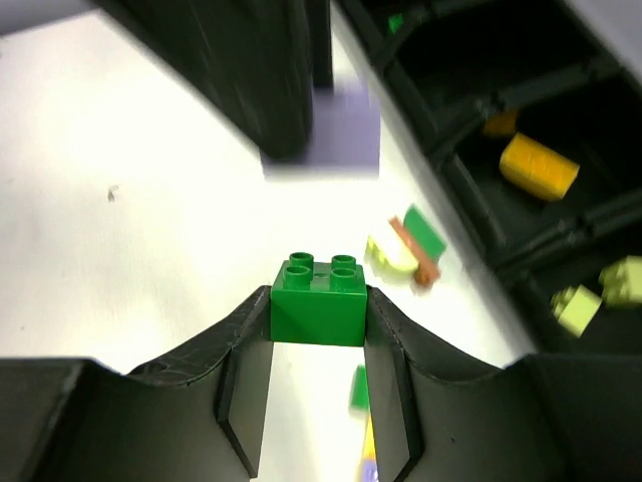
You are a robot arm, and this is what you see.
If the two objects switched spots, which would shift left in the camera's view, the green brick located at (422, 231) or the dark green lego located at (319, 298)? The green brick.
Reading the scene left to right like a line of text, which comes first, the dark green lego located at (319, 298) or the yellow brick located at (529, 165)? The dark green lego.
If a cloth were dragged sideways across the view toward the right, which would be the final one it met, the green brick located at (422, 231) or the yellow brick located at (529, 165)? The yellow brick.
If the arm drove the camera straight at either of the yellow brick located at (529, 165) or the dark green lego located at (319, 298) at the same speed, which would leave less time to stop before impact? The dark green lego.
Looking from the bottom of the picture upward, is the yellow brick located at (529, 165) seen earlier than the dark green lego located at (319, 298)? No.
